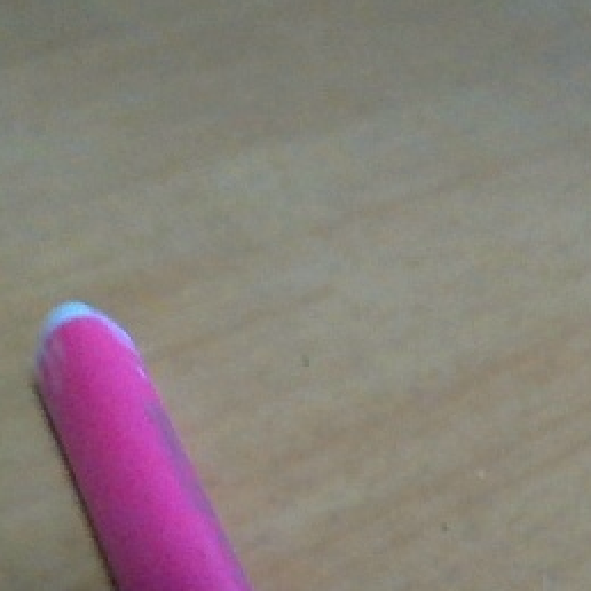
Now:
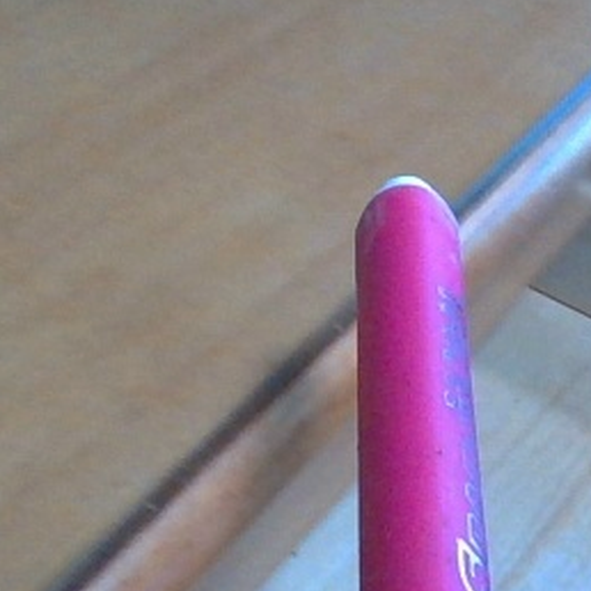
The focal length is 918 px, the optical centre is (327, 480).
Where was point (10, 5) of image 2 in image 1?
[499, 143]
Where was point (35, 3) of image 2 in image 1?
[532, 147]
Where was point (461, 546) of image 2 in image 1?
moved
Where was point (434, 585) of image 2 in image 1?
moved
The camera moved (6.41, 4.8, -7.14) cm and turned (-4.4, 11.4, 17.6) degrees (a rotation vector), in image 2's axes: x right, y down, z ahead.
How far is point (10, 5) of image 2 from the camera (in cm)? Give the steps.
Same point in image 1: (499, 143)
Lens distortion: small
With the camera's turn undone = (499, 143) rotated by (4.4, -11.4, -17.6) degrees = (196, 54)
Disparity in x = 196 − 10 = 186 px
Pixels from centre = 196 − 327 = -131 px
Depth = (focal length × move right − pixels from centre × move ahead) / disparity = (918 × 6.41 − (-131) × (-7.14)) / 186 = (5884.38 − 935.34) / 186 = 4949.04 / 186 = 26.6 cm
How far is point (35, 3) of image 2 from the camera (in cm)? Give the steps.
Same point in image 1: (532, 147)
Lens distortion: too large to triangulate
Depth by eye ≈ 26.1 cm
